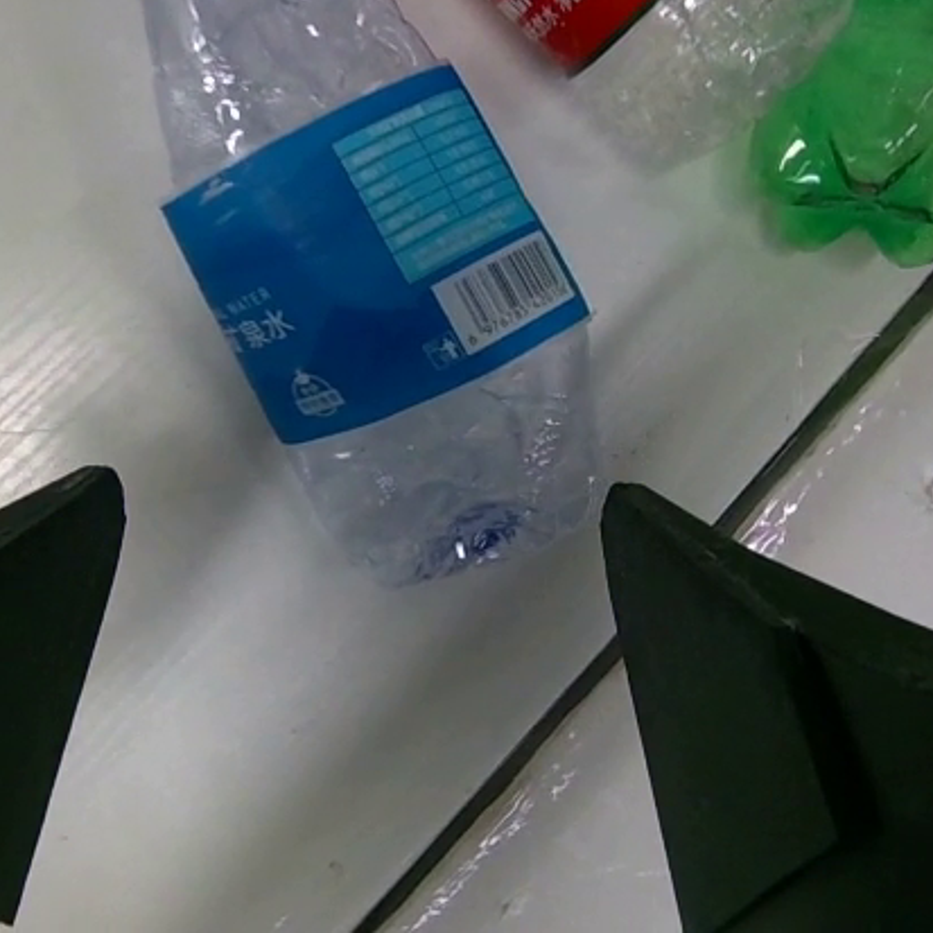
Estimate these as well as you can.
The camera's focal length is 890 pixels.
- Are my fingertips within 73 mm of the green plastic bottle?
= no
